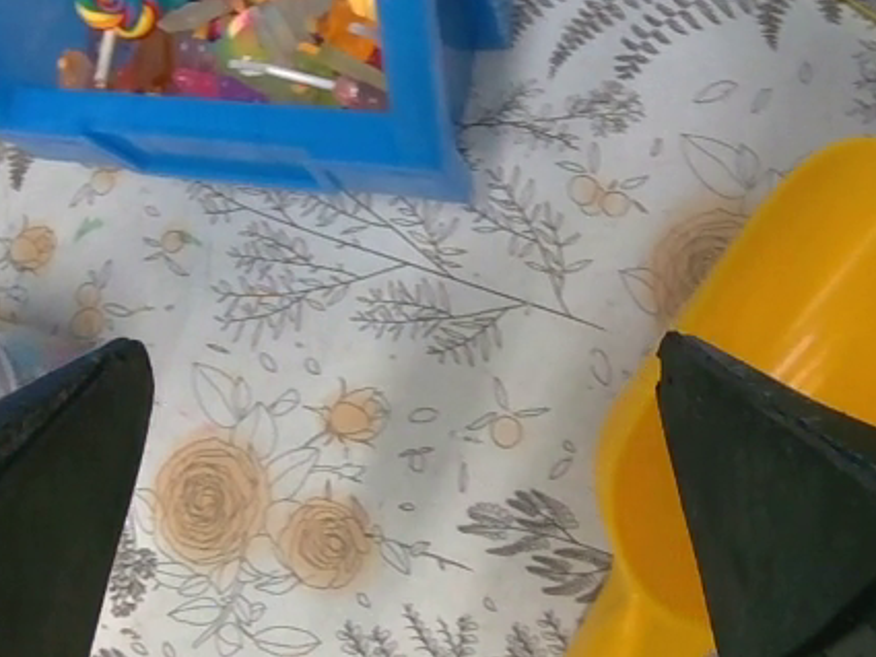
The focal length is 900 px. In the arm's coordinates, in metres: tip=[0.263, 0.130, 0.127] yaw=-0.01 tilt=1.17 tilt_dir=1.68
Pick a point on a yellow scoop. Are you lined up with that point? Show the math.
Yellow scoop: at (825, 299)
Spot straight below the gripper: (523, 418)
Gap right in the picture ≈ 0.079 m
Gap up in the picture ≈ 0.021 m
Picture right, in the arm's axes = (cos(yaw), sin(yaw)) = (cos(-0.01), sin(-0.01)) = (1.000, -0.010)
Picture up, in the arm's axes = (-sin(yaw), cos(yaw)) = (0.010, 1.000)
Move = gap right × picture right + gap up × picture up = 0.079 × (1.000, -0.010) + 0.021 × (0.010, 1.000) = (0.079, 0.020) m
New position = tip + move = (0.263, 0.130) + (0.079, 0.020) = (0.342, 0.150) m
Distance to move = √(0.079² + 0.020²) = 0.081 m
Lined up (within 0.02 m)? 0.081 ≥ 0.02, so no
